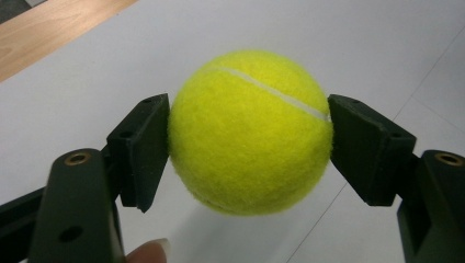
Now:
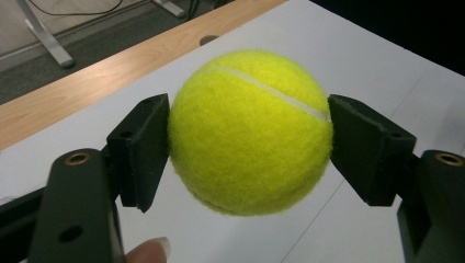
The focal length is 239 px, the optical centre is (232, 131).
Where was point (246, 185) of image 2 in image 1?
moved
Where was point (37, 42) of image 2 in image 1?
out of view
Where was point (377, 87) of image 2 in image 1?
[419, 22]
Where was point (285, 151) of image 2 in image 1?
moved
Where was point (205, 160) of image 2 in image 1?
moved
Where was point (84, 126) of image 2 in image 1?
[35, 90]
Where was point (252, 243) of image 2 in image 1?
[256, 235]
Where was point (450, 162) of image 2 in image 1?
on the gripper
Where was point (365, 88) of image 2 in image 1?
[403, 24]
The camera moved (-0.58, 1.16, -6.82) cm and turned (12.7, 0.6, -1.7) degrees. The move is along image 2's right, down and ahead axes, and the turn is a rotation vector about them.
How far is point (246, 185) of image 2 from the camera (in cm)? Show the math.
Same point in image 1: it moved, so can't triangulate
Depth by eye ≈ 7.0 cm
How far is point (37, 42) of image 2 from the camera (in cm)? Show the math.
Same point in image 1: out of view, so can't triangulate
Depth by eye ≈ 142.8 cm
